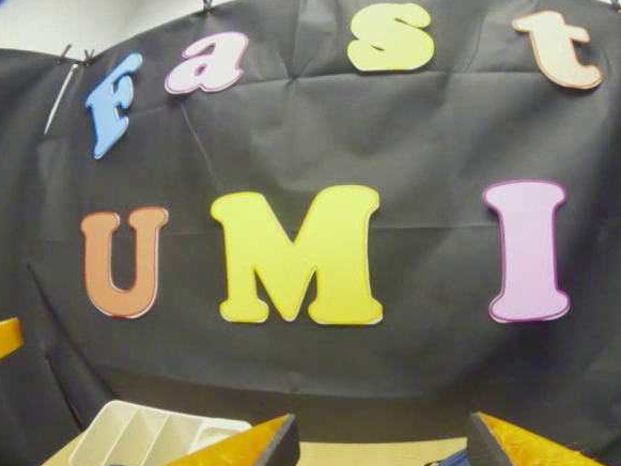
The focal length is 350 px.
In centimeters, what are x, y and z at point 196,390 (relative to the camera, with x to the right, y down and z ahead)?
(-30.0, 41.5, 75.3)

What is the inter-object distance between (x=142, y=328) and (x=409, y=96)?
35.18 inches

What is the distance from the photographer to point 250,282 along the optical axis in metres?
0.747

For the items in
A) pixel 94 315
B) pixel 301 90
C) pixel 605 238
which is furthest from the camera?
pixel 94 315

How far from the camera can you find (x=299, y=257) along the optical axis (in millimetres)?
716

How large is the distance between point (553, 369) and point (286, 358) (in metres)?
0.580

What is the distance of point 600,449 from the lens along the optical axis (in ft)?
1.521

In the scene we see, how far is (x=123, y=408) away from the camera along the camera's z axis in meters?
0.600

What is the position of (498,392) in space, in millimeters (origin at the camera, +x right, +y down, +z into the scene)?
(387, 370, 585)

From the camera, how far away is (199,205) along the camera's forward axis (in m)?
0.796

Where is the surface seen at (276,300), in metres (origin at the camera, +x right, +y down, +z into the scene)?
(-0.074, 0.157, 0.726)

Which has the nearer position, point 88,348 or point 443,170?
point 443,170

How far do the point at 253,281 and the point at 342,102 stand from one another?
47.4 cm

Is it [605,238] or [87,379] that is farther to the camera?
[87,379]

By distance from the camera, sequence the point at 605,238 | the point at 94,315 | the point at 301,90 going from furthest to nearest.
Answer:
the point at 94,315 > the point at 301,90 > the point at 605,238

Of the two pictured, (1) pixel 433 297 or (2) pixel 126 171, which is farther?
(2) pixel 126 171

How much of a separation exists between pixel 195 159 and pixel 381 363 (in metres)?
0.669

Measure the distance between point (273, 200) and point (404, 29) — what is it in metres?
0.545

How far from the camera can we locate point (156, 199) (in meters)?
0.831

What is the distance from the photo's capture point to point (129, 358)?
33.22 inches

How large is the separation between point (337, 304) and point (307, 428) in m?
0.339

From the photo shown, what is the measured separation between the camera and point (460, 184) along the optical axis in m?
0.646

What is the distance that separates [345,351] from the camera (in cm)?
67.1
